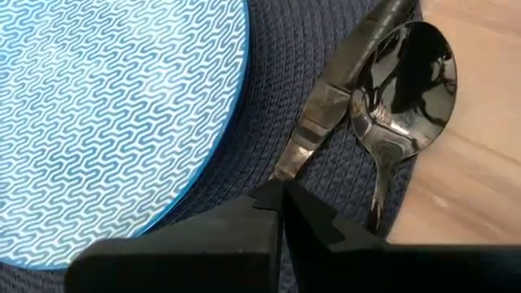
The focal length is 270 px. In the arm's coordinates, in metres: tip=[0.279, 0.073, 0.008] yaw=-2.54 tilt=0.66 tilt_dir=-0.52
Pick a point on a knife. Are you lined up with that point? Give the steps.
Knife: pixel (319, 110)
Spot straight below the gripper: (291, 194)
Gap right in the image ≈ 0.015 m
Gap up in the image ≈ 0.037 m
Image right, in the arm's axes = (cos(yaw), sin(yaw)) = (cos(-2.54), sin(-2.54)) = (-0.824, -0.566)
Image up, in the arm's axes = (-sin(yaw), cos(yaw)) = (0.566, -0.824)
Move = gap right · image right + gap up · image up = 0.015 · (-0.824, -0.566) + 0.037 · (0.566, -0.824) = (0.009, -0.039) m
Target = tip + move = (0.279, 0.073) + (0.009, -0.039) = (0.288, 0.034) m
Distance to move = √(0.009² + (-0.039)²) = 0.040 m
Lined up (within 0.02 m)? 0.040 ≥ 0.02, so no
